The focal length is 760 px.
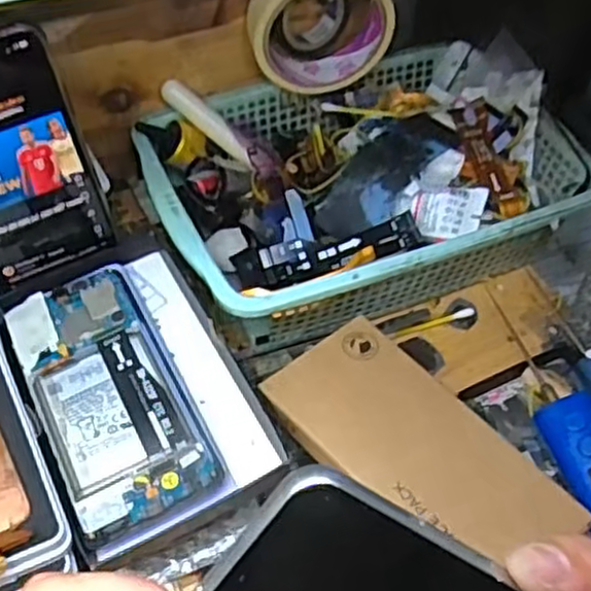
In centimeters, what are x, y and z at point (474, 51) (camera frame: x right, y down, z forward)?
(13.0, -17.6, 57.4)

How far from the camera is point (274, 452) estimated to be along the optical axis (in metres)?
0.375

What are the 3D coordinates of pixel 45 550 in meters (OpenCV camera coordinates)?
(-0.111, 0.114, 0.329)

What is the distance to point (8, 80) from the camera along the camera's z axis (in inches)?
15.18

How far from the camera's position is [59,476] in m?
0.360

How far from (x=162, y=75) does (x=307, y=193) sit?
12.0 centimetres

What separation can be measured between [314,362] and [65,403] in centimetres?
13.6

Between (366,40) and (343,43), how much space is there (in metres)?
0.016

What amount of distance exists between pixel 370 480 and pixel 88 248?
21.3 centimetres

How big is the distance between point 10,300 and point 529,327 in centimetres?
32.5

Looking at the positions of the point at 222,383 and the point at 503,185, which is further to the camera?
the point at 503,185

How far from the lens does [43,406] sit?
0.383 metres

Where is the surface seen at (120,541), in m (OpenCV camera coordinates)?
(-0.081, 0.114, 0.342)

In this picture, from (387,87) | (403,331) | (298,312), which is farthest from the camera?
(387,87)

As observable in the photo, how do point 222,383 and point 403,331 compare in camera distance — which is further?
point 403,331

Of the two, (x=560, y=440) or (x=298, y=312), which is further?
(x=298, y=312)

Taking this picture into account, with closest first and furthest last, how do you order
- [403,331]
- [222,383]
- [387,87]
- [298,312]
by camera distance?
[222,383] < [298,312] < [403,331] < [387,87]

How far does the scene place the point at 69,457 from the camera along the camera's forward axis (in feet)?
1.193

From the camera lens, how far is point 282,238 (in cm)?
50.5

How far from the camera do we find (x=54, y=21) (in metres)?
0.453

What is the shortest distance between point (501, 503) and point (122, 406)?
0.199 m

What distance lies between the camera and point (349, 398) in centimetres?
41.4

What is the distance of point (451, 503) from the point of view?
1.240 feet
